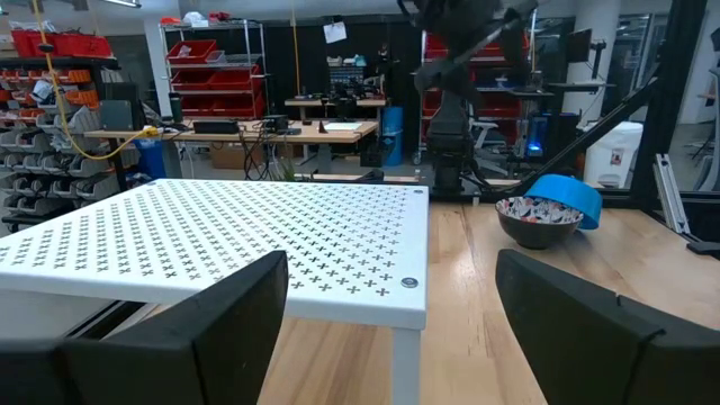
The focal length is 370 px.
Which is at a greater distance from the camera, pixel column 495, row 299 or pixel column 95, row 137? pixel column 95, row 137
Can you measure pixel column 15, row 261 to pixel column 95, row 137? about 299.7 cm
Depth comparison between pixel column 381, row 95 and pixel column 513, row 205: which is farther? pixel column 381, row 95
